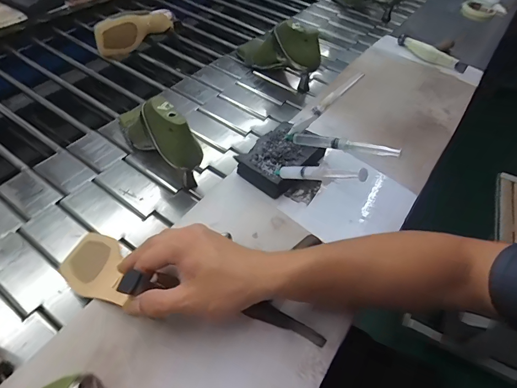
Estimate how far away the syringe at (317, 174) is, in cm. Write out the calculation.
Edge pixels: (277, 172), (368, 174)
Actual size ≈ 11.4 cm
Apparent size = sqrt((368 - 277)^2 + (174 - 172)^2) = 91 px
Focal length ≈ 340 px
Depth = focal length * actual size / apparent size = 340 * 11.4 / 91 = 42.6 cm
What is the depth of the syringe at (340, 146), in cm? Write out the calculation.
Edge pixels: (292, 137), (401, 152)
Actual size ≈ 15.8 cm
Apparent size = sqrt((401 - 292)^2 + (152 - 137)^2) = 110 px
Depth = focal length * actual size / apparent size = 340 * 15.8 / 110 = 48.8 cm
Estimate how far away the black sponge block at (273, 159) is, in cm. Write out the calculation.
Edge pixels: (237, 172), (292, 124)
Actual size ≈ 11.2 cm
Apparent size = sqrt((292 - 237)^2 + (172 - 124)^2) = 73 px
Depth = focal length * actual size / apparent size = 340 * 11.2 / 73 = 52.2 cm
